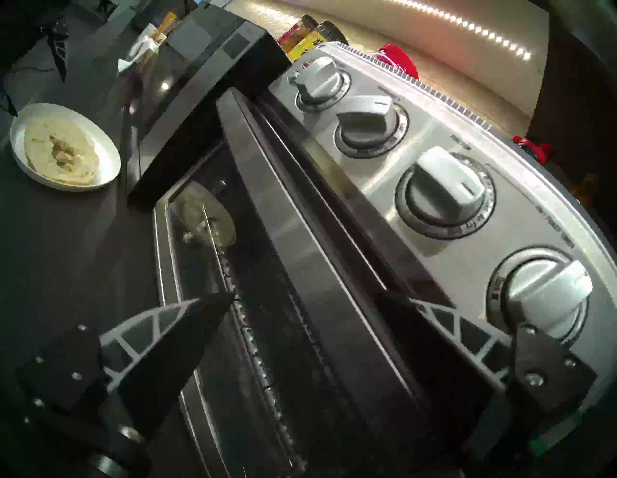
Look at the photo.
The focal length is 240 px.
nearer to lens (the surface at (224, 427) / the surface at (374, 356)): The surface at (374, 356)
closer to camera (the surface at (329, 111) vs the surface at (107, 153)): The surface at (329, 111)
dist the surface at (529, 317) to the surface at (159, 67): 66.3 centimetres
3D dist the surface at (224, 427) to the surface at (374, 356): 16.7 centimetres
